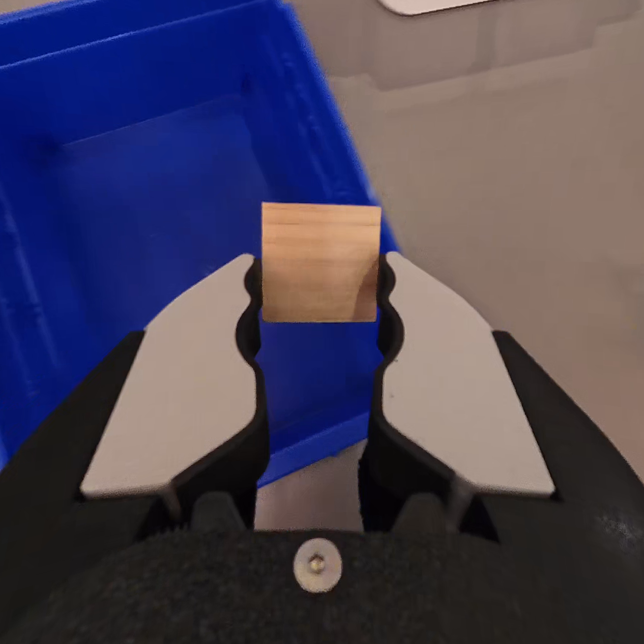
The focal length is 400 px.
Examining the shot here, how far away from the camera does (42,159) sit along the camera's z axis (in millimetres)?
295

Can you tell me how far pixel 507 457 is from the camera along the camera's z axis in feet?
0.221

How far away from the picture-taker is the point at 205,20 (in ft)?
0.791

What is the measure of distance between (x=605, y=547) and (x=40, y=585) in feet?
0.244

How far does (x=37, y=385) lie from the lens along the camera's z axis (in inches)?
8.65

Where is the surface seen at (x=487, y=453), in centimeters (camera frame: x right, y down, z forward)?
(2.8, 2.1, 6.8)

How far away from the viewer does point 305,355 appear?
30.6cm

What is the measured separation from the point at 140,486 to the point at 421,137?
1.125 feet

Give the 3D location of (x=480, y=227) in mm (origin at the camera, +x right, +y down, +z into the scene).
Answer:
(134, -81, 329)

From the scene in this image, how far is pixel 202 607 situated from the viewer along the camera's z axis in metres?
0.049

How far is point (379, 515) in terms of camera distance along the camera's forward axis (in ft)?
0.986

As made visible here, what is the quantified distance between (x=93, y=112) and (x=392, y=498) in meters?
0.352

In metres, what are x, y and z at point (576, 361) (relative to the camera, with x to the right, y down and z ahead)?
(0.208, 0.030, 0.328)

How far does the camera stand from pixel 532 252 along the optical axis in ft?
1.086

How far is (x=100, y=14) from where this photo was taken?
217 mm

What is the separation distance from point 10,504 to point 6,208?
25.5 cm

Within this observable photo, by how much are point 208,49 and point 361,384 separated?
0.868 ft
